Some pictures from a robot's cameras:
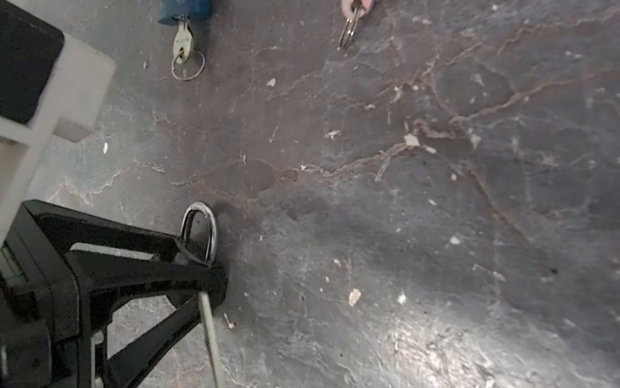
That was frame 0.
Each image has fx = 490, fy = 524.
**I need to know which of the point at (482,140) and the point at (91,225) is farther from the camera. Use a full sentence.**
Comparing the point at (482,140) with the point at (91,225), the object at greater depth is the point at (91,225).

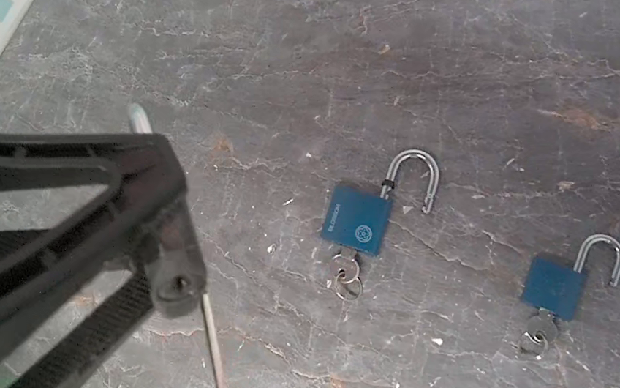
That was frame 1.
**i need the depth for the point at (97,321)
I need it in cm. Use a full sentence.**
Relative to the camera, the point at (97,321) sits at a depth of 11.8cm.

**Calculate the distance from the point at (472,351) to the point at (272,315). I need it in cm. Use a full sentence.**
In the real scene, the point at (472,351) and the point at (272,315) are separated by 12.3cm, point to point.

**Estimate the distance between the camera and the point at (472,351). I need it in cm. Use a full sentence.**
The z-distance from the camera to the point at (472,351) is 30.2cm.

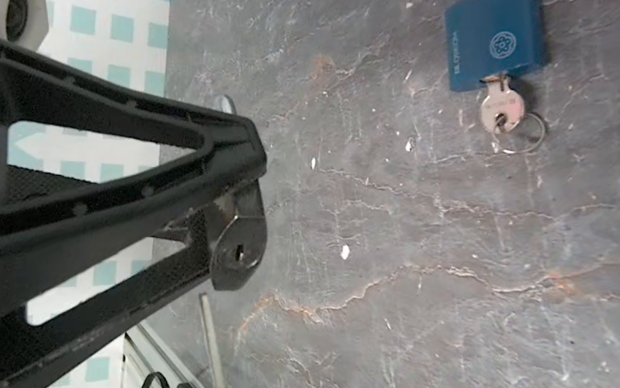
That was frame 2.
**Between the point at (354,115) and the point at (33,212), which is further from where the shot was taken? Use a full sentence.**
Out of the point at (33,212) and the point at (354,115), the one further from the camera is the point at (354,115).

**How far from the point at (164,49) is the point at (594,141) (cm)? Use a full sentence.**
From the point at (594,141) to the point at (164,49) it is 56.5cm.

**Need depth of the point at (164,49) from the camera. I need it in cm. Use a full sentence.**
The point at (164,49) sits 64.1cm from the camera.

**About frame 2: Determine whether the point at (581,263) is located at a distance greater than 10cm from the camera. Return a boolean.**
true

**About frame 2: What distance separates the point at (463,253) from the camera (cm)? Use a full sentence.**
Relative to the camera, the point at (463,253) sits at a depth of 23.4cm.

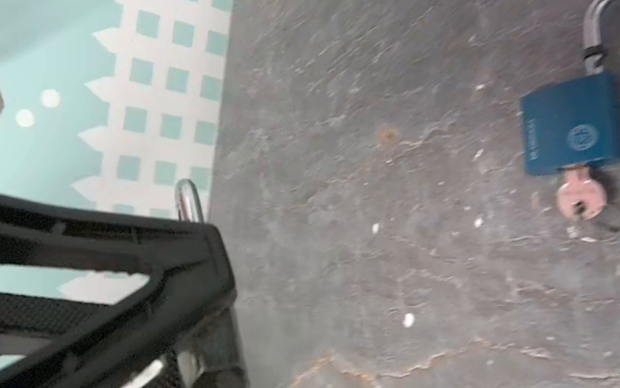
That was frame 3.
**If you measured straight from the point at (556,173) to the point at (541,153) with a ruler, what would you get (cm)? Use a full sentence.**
As the crow flies, the point at (556,173) to the point at (541,153) is 1.6cm.

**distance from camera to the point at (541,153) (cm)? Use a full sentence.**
In this image, the depth of the point at (541,153) is roughly 23.6cm.

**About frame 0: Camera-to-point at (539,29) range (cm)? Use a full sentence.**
In camera coordinates, the point at (539,29) has a depth of 13.7cm.

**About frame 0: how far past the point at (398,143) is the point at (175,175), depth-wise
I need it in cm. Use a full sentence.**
Relative to the camera, the point at (175,175) is deeper than the point at (398,143) by 9.6cm.

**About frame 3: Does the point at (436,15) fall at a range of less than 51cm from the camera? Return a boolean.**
true

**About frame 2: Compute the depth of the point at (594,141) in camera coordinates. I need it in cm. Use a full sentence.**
The depth at the point at (594,141) is 19.3cm.

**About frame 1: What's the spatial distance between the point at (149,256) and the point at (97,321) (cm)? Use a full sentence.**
The actual distance between the point at (149,256) and the point at (97,321) is close to 2.7cm.

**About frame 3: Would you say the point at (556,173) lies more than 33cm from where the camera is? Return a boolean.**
false

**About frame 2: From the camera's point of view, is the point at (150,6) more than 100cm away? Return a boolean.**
false

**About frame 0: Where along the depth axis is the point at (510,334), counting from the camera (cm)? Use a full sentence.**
The distance from the camera to the point at (510,334) comes out to 14.4cm.

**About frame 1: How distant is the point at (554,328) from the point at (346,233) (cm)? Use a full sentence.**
Measured point to point, the point at (346,233) and the point at (554,328) are 12.0cm apart.

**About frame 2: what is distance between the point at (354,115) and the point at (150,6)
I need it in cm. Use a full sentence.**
Measured in 3D, the distance from the point at (354,115) to the point at (150,6) is 44.8cm.

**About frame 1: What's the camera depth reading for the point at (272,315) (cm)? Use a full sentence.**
From the lens, the point at (272,315) is about 33.7cm away.

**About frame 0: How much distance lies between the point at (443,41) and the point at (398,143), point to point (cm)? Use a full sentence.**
As the crow flies, the point at (443,41) to the point at (398,143) is 3.2cm.

